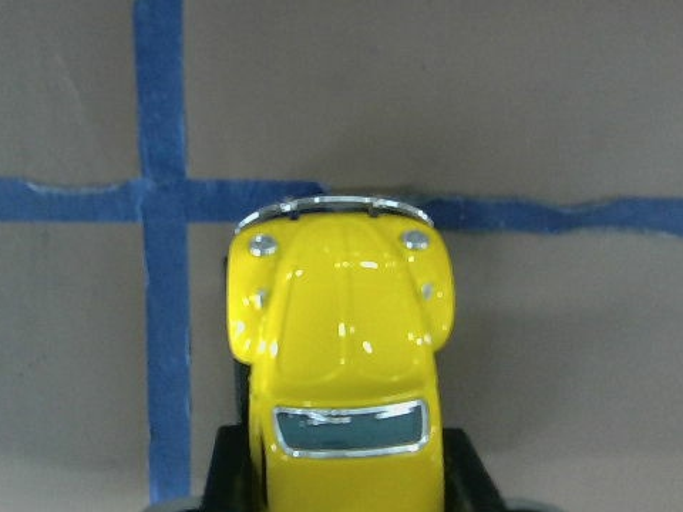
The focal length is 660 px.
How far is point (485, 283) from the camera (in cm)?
15.9
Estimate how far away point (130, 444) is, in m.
0.160
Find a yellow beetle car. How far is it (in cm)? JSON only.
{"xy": [340, 290], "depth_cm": 13.0}
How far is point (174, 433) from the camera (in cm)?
16.0
